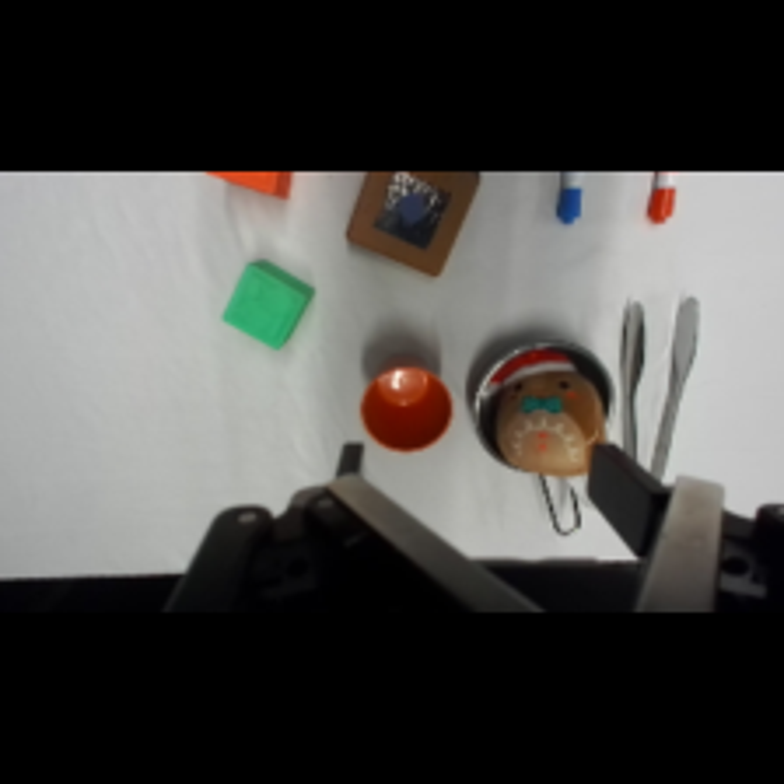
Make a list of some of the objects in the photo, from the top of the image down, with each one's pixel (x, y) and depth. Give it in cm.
red marker: [663, 204], 38.4 cm
blue marker: [568, 208], 38.4 cm
brown picture frame: [397, 243], 36.9 cm
green block: [267, 302], 37.0 cm
silver knife: [635, 316], 42.8 cm
silver knife: [684, 355], 43.8 cm
metal pan: [481, 400], 42.7 cm
orange cup: [404, 407], 45.0 cm
gingerbread man toy: [551, 418], 37.5 cm

